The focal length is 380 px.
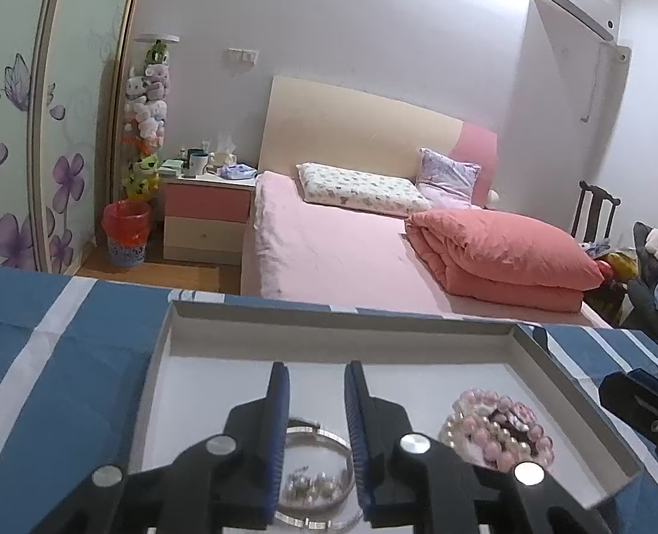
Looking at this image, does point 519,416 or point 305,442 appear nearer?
point 305,442

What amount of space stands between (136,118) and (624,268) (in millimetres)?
2910

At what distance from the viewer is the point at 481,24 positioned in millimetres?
1940

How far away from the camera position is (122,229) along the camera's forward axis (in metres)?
1.647

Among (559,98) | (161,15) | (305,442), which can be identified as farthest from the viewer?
(559,98)

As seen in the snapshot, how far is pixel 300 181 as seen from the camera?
2042 mm

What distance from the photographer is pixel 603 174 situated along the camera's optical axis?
2439 mm

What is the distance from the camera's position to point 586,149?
247.5 centimetres

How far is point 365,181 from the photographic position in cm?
194.1

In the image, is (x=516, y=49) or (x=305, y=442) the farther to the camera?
(x=516, y=49)

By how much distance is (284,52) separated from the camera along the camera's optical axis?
1.857 m

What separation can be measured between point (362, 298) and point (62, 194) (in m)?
1.369

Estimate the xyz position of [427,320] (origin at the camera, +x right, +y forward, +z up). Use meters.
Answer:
(0.088, 0.324, -0.047)

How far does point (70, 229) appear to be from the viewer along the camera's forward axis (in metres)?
1.477

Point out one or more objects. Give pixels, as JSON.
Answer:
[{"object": "silver metal bangles", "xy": [319, 437]}]

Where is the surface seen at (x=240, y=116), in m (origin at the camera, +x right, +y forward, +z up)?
(-0.495, 1.971, 0.856)

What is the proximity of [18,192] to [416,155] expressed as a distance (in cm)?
207.3

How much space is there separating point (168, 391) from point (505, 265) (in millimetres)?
1150
